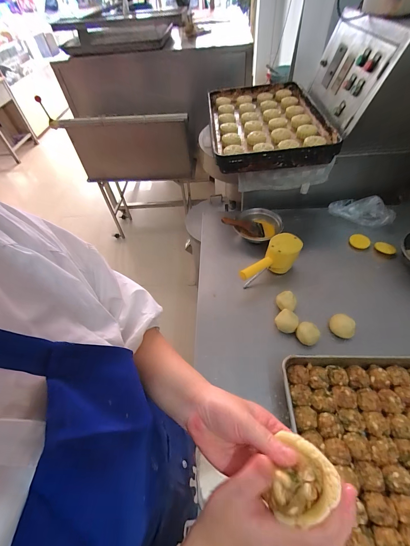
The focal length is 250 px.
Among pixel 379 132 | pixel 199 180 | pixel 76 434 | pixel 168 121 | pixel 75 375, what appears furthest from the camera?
pixel 199 180

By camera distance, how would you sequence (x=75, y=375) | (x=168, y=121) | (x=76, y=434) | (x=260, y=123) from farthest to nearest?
(x=168, y=121), (x=260, y=123), (x=75, y=375), (x=76, y=434)

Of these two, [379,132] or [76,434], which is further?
[379,132]

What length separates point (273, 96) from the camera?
44.60 inches

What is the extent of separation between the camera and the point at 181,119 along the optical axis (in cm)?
142.0

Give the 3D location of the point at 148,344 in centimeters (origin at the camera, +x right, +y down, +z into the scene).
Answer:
(-7.9, 10.0, 35.1)

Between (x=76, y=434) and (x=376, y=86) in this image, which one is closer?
(x=76, y=434)

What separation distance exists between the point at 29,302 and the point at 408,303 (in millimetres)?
902

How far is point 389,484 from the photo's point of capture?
42.6 cm

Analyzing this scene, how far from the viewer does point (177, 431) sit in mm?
396

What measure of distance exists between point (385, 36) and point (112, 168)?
140.8 centimetres

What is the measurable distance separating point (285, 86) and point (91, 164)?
3.901 feet

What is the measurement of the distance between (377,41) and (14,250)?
3.545ft

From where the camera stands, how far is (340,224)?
0.878 m

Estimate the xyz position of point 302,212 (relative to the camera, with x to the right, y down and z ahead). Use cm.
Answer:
(37.6, -23.6, 97.3)

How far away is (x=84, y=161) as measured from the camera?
1.617 metres

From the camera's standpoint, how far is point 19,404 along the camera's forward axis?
16.4cm

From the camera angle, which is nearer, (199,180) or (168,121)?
(168,121)

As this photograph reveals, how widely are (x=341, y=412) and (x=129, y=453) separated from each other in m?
0.457

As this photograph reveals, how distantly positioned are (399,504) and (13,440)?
0.572 metres

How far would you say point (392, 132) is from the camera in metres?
0.808

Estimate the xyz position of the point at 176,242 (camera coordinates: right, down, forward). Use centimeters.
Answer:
(-23.0, -25.0, 202.9)

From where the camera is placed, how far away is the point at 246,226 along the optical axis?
86.2cm
